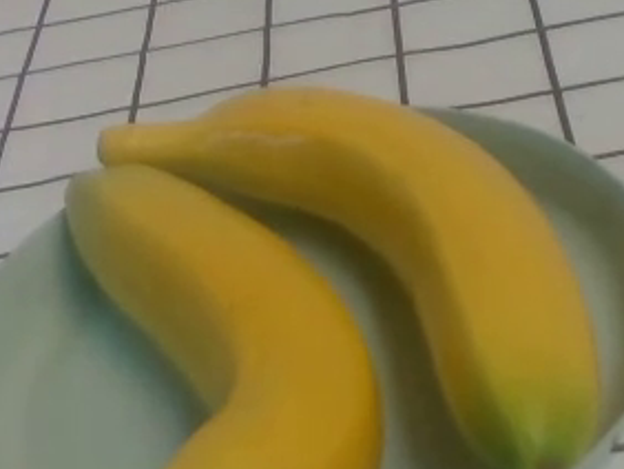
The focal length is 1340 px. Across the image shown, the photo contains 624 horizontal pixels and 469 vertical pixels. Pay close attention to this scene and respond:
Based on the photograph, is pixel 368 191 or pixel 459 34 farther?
pixel 459 34

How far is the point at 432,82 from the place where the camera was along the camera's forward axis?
1.598 ft

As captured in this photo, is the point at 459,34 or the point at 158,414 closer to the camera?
the point at 158,414

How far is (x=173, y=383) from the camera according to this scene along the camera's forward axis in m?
0.38

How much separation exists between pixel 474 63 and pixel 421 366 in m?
0.17

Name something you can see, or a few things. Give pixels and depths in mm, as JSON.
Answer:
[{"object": "pale blue-green plate", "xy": [32, 392], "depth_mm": 383}]

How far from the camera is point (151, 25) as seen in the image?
56.6cm

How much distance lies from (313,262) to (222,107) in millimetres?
58

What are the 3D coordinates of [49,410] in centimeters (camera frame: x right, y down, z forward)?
(-7.4, 5.0, 37.7)

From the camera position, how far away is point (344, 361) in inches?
12.36

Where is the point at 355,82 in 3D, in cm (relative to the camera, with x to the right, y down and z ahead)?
(1.6, -5.5, 49.6)

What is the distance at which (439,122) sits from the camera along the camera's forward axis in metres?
0.39

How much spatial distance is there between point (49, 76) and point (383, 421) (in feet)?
0.85

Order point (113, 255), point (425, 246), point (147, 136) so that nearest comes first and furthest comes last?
point (425, 246) → point (113, 255) → point (147, 136)

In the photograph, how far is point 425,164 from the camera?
361 mm

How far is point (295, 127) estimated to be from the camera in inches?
15.39

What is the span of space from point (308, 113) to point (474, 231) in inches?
3.13

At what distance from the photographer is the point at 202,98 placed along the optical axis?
50.8 cm
